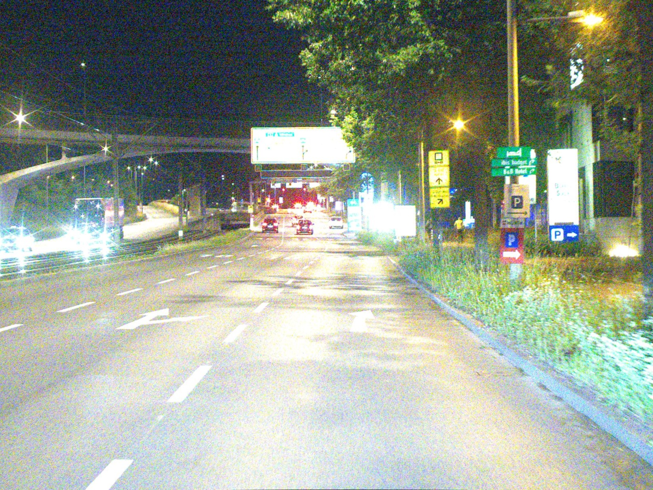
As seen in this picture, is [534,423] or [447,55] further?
[447,55]

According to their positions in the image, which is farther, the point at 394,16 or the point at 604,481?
the point at 394,16

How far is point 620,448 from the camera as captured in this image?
972 cm

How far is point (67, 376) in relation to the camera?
14.1m

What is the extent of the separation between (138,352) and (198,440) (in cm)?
670

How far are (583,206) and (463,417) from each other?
6338cm

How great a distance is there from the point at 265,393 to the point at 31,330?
7.63 meters

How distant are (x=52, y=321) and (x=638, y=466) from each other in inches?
547

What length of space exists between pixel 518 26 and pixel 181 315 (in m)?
9.55

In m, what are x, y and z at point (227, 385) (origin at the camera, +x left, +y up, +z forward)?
(0.94, -1.32, 13.28)

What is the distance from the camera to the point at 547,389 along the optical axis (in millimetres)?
13207

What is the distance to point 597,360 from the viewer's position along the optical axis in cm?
1209

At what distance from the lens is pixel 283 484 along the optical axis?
27.3 feet

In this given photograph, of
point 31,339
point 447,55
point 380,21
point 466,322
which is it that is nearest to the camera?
point 31,339

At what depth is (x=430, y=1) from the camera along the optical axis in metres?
30.1

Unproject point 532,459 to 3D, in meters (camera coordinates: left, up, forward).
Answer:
(-1.36, -1.41, 9.21)

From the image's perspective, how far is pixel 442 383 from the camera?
1360 cm

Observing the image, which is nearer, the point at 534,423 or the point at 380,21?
the point at 534,423

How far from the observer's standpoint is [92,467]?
885 cm

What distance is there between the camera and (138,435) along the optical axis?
33.3ft

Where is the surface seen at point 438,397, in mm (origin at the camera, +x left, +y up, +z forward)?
(-1008, -1361, 12571)

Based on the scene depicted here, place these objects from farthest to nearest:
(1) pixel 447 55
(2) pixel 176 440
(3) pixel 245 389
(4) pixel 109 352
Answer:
(1) pixel 447 55
(4) pixel 109 352
(3) pixel 245 389
(2) pixel 176 440

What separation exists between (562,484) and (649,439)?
1226 millimetres
